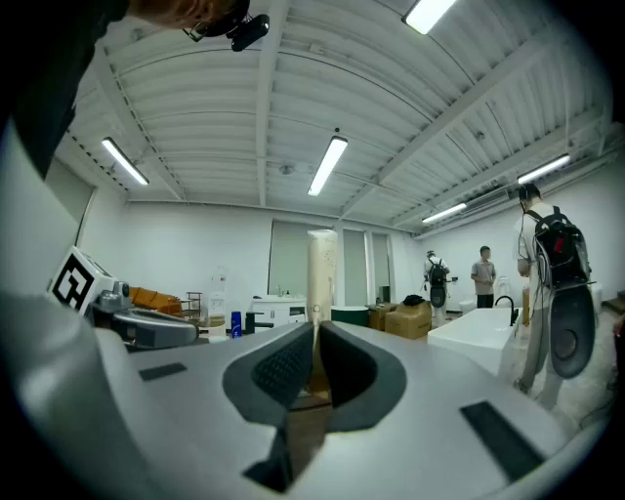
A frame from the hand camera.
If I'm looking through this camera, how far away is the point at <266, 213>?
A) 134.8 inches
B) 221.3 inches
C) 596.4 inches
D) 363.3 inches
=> A
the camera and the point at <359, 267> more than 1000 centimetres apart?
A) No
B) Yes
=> A
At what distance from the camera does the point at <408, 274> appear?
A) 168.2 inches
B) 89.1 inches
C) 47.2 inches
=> A
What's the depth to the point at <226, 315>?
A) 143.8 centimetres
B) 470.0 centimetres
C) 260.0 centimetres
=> C
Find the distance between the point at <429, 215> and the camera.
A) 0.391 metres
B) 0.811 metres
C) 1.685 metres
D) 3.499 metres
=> D
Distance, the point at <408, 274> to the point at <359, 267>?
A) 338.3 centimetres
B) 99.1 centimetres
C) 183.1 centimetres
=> C
